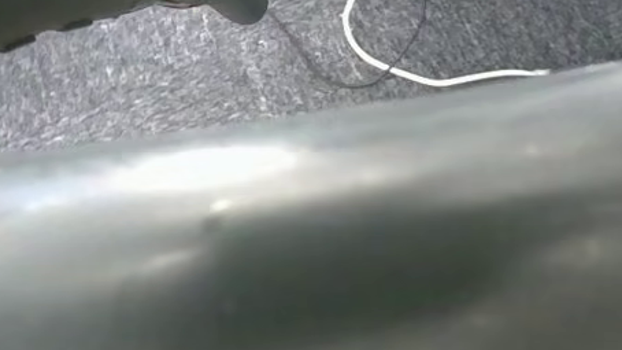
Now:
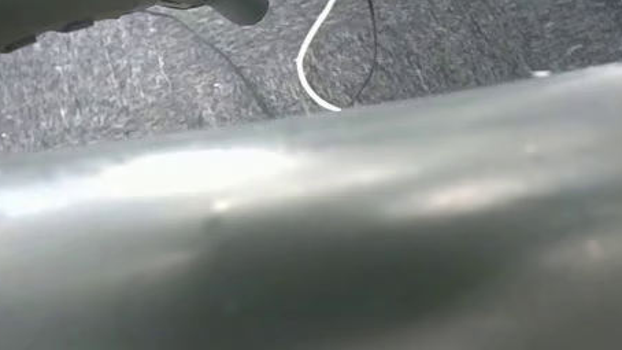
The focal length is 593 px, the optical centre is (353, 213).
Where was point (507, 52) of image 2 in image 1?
[562, 5]
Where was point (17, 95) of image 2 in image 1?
[64, 54]
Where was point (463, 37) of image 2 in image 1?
out of view
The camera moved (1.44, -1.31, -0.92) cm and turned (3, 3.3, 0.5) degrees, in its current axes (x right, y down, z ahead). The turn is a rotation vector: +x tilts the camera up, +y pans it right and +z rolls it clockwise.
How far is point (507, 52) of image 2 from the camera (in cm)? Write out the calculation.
Match in image 1: (562, 5)
Lens distortion: small
With the camera's turn undone = (562, 5) rotated by (-3, -3.3, -0.5) degrees = (520, 41)
Disparity in x = 520 - 507 = 13 px
Pixels from centre = 520 - 353 = 167 px
Depth = (focal length × move right - pixels from centre × move ahead) / disparity = (593 × 1.44 - 167 × (-0.92)) / 13 = (853.92 - (-153.64)) / 13 = 1007.56 / 13 = 77.5 cm
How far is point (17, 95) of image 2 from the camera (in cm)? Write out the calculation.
Match in image 1: (64, 54)
Lens distortion: small
With the camera's turn undone = (64, 54) rotated by (-3, -3.3, -0.5) degrees = (23, 85)
Disparity in y = 85 - 95 = -10 px
Pixels from centre = 85 - 213 = -128 px
Depth = (focal length × move down - pixels from centre × move ahead) / disparity = (593 × (-1.31) - (-128) × (-0.92)) / (-10) = (-776.83 - 117.76) / (-10) = -894.59 / (-10) = 89.5 cm
